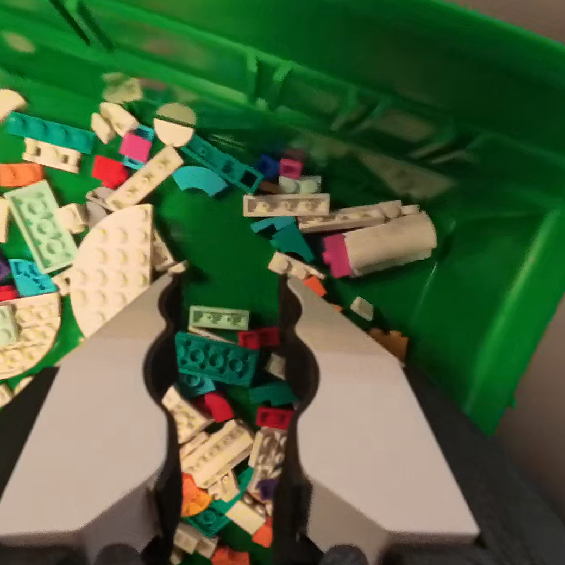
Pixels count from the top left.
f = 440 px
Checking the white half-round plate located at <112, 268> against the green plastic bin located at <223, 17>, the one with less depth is the green plastic bin.
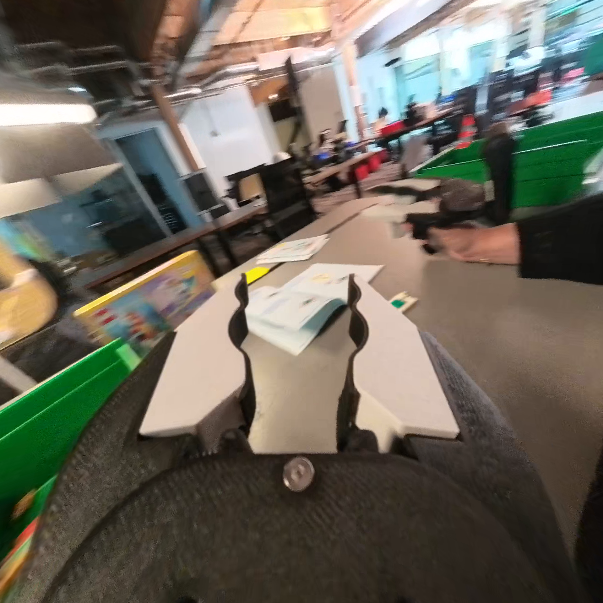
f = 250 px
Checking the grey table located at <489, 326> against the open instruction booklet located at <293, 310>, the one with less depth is the grey table.
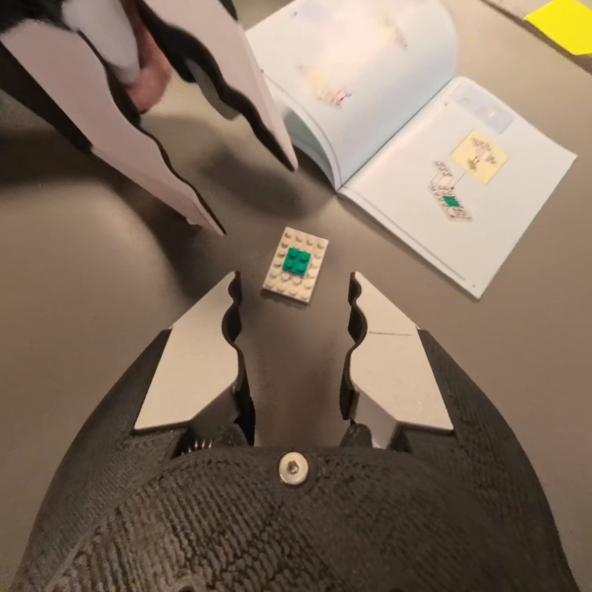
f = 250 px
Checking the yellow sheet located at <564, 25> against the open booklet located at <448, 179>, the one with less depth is the open booklet.
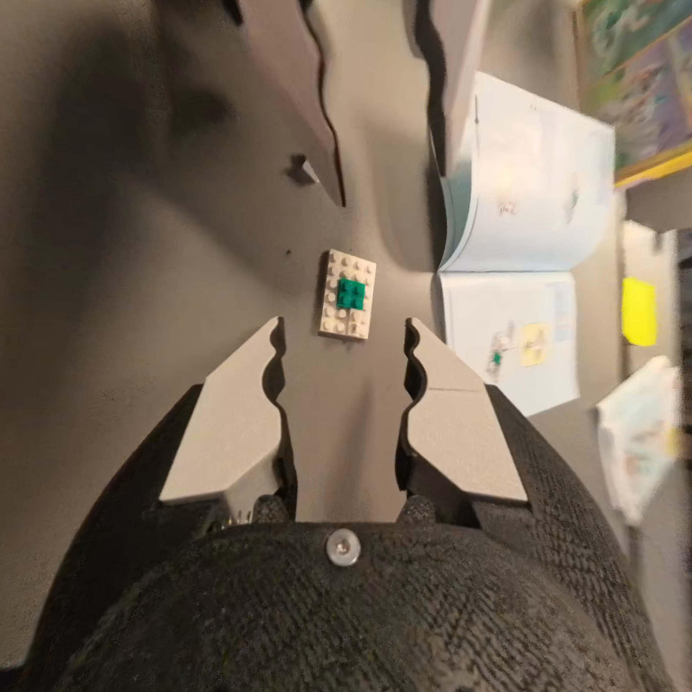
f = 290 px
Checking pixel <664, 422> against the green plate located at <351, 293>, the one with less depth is the green plate located at <351, 293>.
